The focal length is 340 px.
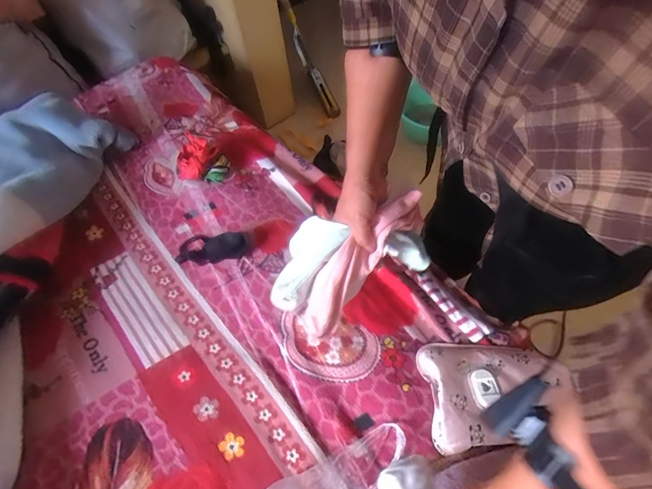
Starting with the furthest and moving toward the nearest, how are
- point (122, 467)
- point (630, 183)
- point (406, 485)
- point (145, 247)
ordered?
point (145, 247) → point (122, 467) → point (406, 485) → point (630, 183)

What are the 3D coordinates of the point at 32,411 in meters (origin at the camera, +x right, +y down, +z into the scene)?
(-0.477, 0.272, 0.559)

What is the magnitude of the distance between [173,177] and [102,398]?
47.2cm

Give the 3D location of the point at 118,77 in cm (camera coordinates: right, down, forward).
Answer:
(-63.7, -51.4, 106.1)

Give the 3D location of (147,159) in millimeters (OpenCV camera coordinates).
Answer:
(-434, -207, 839)

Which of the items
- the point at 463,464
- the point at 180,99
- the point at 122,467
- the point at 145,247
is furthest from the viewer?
the point at 180,99

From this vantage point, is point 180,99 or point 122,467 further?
point 180,99

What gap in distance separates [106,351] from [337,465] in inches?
17.32

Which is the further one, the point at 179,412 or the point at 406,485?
the point at 179,412

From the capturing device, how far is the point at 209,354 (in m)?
0.60

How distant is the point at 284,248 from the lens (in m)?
0.70

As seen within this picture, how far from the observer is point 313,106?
167.4 centimetres

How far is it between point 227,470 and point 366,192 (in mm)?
454

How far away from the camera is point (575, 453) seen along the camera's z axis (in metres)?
0.27

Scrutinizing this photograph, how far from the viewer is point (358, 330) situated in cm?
60.0

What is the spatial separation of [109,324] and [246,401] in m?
0.29

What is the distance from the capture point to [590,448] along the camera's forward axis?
25.6 cm

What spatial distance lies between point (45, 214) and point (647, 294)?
3.041ft

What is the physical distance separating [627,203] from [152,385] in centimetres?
65.0

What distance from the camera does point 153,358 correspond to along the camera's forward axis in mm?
597

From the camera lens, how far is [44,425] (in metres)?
0.55

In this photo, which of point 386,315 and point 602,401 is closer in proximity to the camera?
point 602,401

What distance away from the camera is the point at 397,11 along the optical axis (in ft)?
0.89
